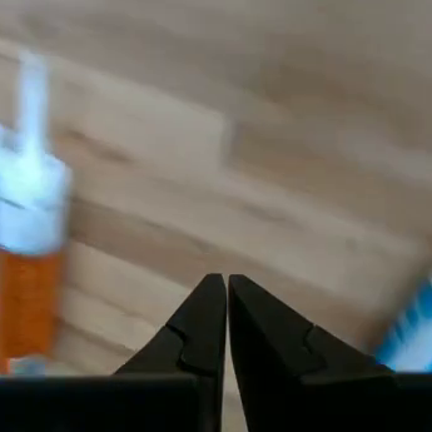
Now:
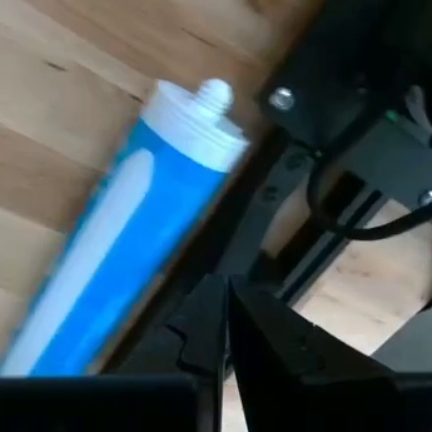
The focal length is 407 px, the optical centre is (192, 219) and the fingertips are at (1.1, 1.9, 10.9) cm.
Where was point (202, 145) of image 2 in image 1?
out of view
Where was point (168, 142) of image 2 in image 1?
out of view
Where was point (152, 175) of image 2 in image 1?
out of view
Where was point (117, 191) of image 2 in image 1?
[415, 349]
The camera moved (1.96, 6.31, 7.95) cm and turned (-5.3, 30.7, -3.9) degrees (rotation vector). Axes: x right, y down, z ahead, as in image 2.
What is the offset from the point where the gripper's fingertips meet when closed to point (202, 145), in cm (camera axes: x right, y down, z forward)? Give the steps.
Match in image 1: out of view, so can't triangulate
Estimated depth ~ 17.0 cm
Right of the camera = (x - centre x) * depth / focal length = (202 - 192) * 17.0 / 407 = 0.4 cm
Down from the camera = (y - centre y) * depth / focal length = (145 - 219) * 17.0 / 407 = -3.1 cm
Offset = (right, down, depth) - fingertips = (0.4, -3.1, 17.0) - (1.1, 1.9, 10.9) = (-0.7, -5.0, 6.1) cm
Between the fingers? no
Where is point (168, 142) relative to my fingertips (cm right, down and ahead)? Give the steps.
Match in image 1: out of view, so can't triangulate
Estimated depth ~ 16.9 cm
Right of the camera = (x - centre x) * depth / focal length = (168 - 192) * 16.9 / 407 = -1.0 cm
Down from the camera = (y - centre y) * depth / focal length = (142 - 219) * 16.9 / 407 = -3.2 cm
Offset = (right, down, depth) - fingertips = (-1.0, -3.2, 16.9) - (1.1, 1.9, 10.9) = (-2.1, -5.1, 6.0) cm
Between the fingers? no
